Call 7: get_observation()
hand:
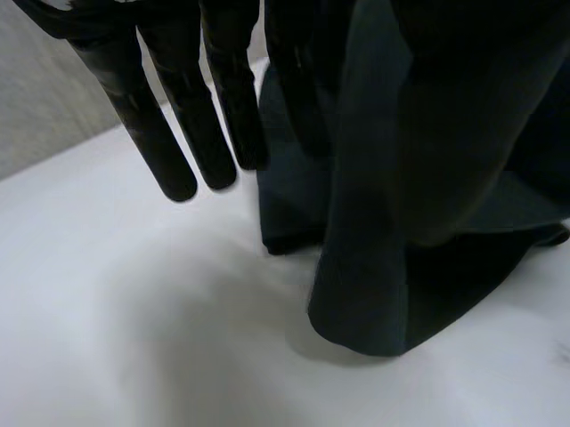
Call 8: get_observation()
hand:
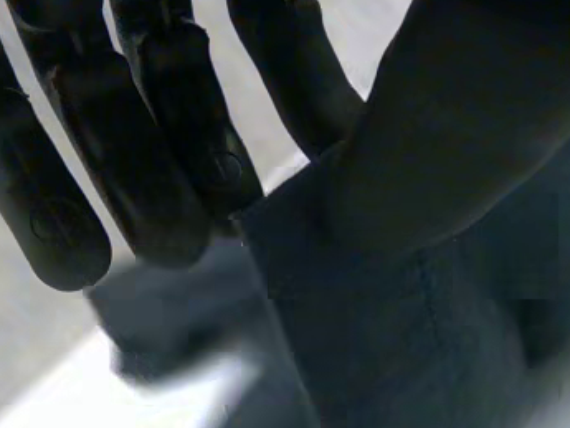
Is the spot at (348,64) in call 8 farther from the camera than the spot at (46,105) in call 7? Yes
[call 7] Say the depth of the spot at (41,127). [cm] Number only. 54.7
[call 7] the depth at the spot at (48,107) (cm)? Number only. 54.5
